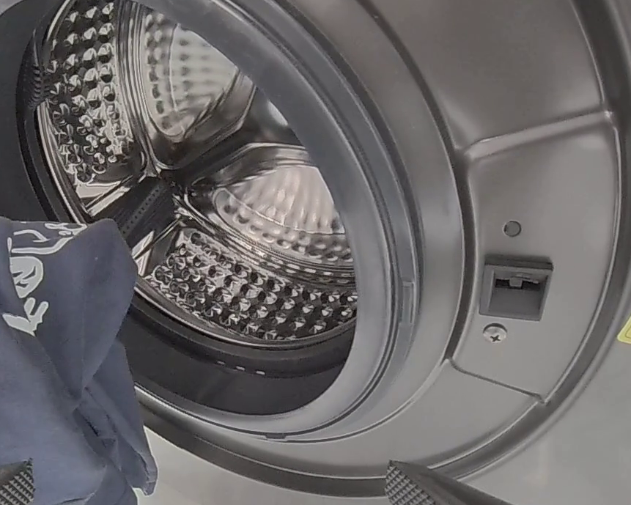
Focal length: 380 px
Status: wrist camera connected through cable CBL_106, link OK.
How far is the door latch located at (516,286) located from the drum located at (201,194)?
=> Approximately 484 millimetres.
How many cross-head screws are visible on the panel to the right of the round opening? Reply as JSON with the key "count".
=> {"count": 1}
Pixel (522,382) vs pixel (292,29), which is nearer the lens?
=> Pixel (292,29).
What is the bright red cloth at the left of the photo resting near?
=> The cloth is dark blue, not red; it's by the drum opening.
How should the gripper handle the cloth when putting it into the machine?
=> Grip the fabric firmly and push it fully inside so that no edge hangs over the rim.
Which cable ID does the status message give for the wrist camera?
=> The wrist camera is connected through cable CBL_106.
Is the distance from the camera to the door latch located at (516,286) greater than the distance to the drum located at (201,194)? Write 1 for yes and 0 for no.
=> 0
